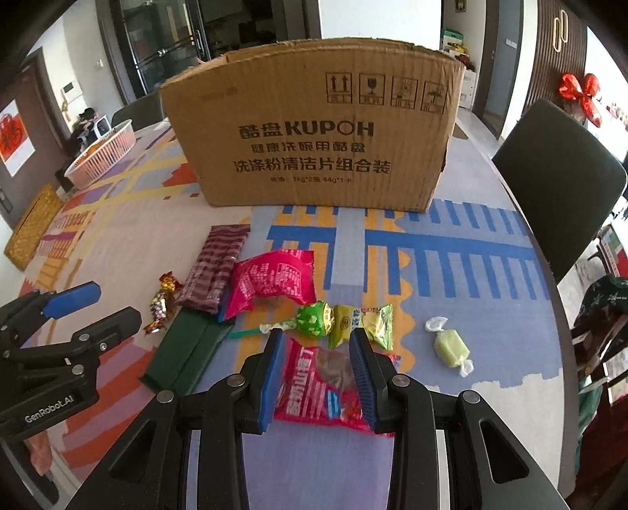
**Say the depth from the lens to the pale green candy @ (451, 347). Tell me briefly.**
Roughly 5.5 inches from the viewpoint.

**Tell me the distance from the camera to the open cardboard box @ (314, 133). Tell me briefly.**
Around 6.3 inches.

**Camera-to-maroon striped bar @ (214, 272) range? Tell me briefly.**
Roughly 7.4 inches from the viewpoint.

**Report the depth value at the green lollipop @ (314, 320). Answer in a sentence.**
It's roughly 5.8 inches from the lens.

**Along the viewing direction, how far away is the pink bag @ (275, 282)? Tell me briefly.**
Roughly 6.2 inches from the viewpoint.

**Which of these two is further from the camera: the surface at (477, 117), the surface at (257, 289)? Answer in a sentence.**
The surface at (477, 117) is the farther one.

